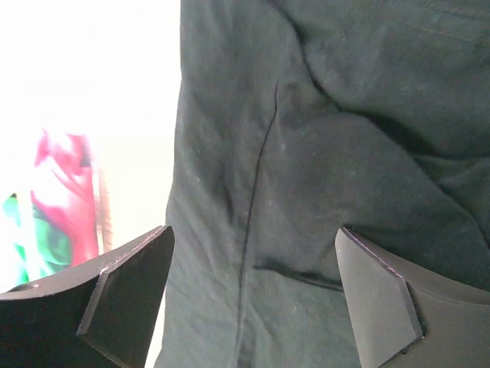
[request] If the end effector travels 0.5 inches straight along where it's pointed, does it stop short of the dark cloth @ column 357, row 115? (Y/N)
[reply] Y
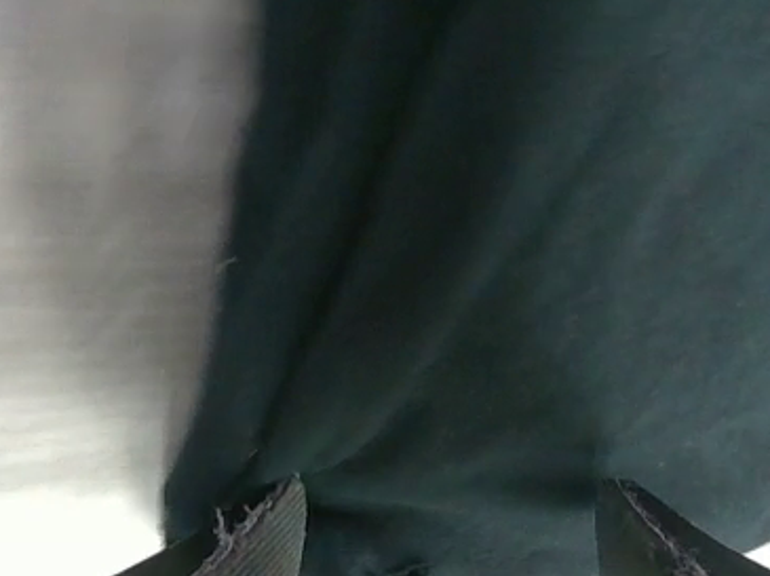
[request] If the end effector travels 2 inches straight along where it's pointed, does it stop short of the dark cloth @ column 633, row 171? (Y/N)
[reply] N
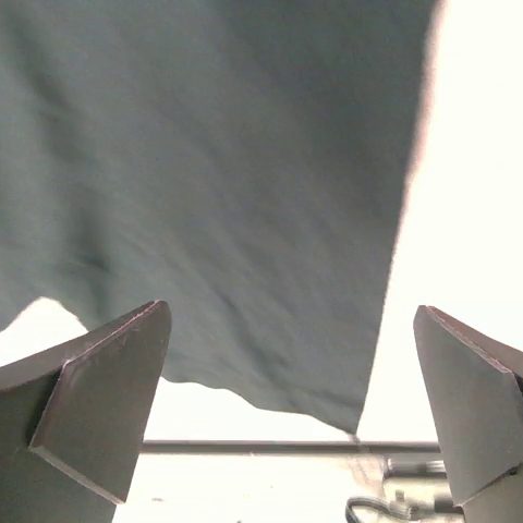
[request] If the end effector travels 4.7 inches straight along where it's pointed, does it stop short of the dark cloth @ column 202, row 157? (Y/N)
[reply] N
